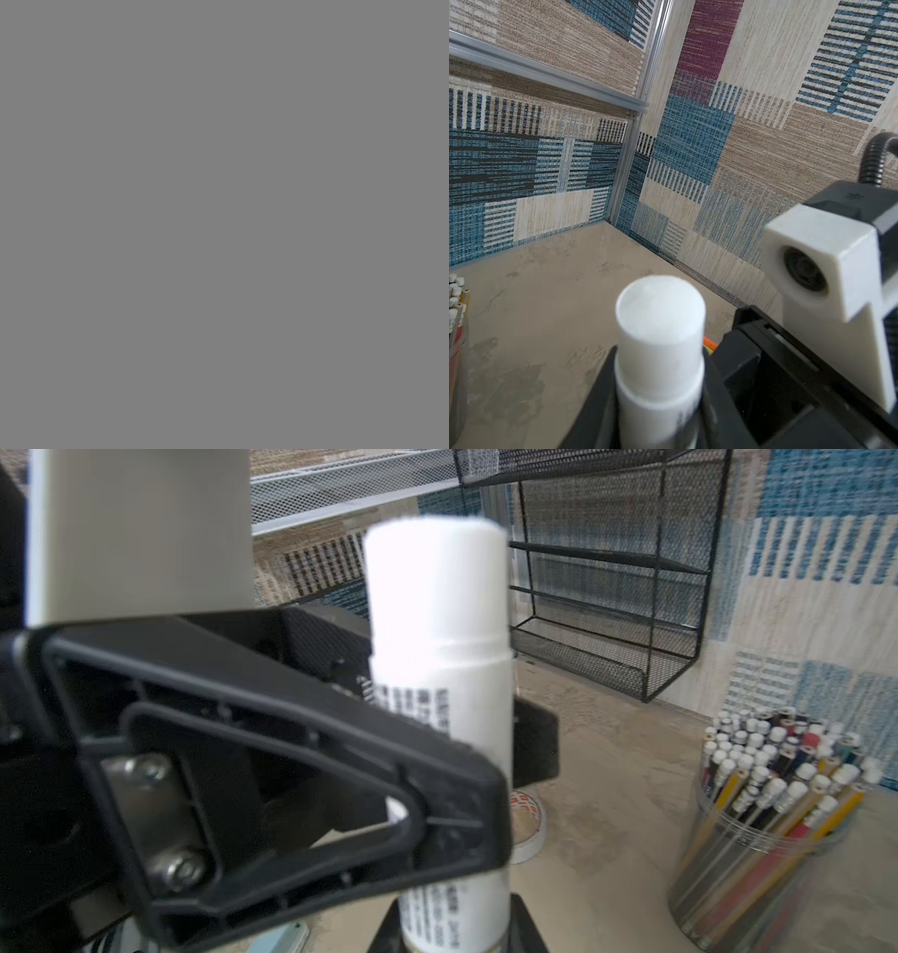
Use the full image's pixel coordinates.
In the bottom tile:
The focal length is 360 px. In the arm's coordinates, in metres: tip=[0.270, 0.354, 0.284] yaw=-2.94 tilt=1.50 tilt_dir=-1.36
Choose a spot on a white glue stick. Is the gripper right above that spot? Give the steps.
White glue stick: at (442, 680)
Where the gripper would land: (451, 920)
Error right in the image ≈ 0.011 m, after correcting for the viewing angle (in raw pixels, the point is left of the landing spot)
Error up in the image ≈ -0.006 m, after correcting for the viewing angle (in raw pixels, the point is above the landing spot)
Image right, in the arm's axes = (cos(yaw), sin(yaw)) = (cos(-2.94), sin(-2.94)) = (-0.980, -0.200)
Image up, in the arm's axes = (-sin(yaw), cos(yaw)) = (0.200, -0.980)
Move = error right × image right + error up × image up = 0.011 × (-0.980, -0.200) + (-0.006) × (0.200, -0.980) = (-0.012, 0.004) m
New position = tip + move = (0.270, 0.354) + (-0.012, 0.004) = (0.258, 0.358) m
Distance to move = √((-0.012)² + 0.004²) = 0.013 m
Lined up (within 0.02 m)? 0.013 < 0.02, so yes
